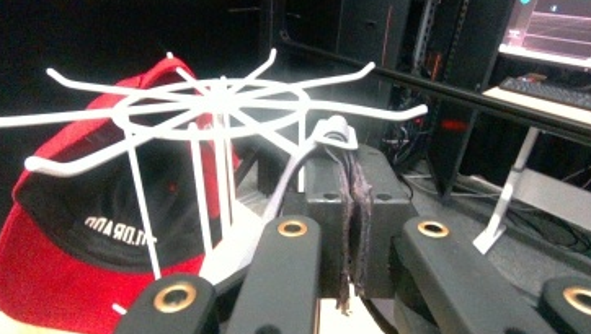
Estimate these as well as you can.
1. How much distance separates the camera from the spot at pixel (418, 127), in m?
It's about 1.93 m away.
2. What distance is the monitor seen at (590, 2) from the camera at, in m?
The depth is 1.10 m.
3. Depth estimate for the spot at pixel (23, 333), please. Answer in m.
It's roughly 0.49 m from the lens.
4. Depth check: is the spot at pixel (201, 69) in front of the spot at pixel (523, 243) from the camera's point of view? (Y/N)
Y
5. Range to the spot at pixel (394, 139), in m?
It's roughly 1.85 m from the lens.
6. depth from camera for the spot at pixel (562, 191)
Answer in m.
The camera is 1.36 m from the spot at pixel (562, 191).
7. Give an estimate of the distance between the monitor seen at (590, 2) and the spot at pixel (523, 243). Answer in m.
Around 1.04 m.
